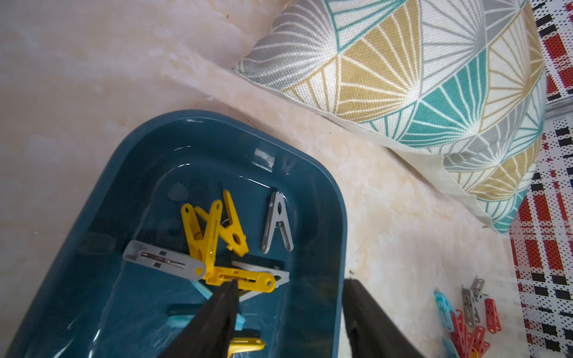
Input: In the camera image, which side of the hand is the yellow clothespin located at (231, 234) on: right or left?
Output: Left
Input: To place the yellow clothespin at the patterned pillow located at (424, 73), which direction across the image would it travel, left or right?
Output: Right
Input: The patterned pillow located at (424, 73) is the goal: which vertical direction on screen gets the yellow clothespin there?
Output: Up
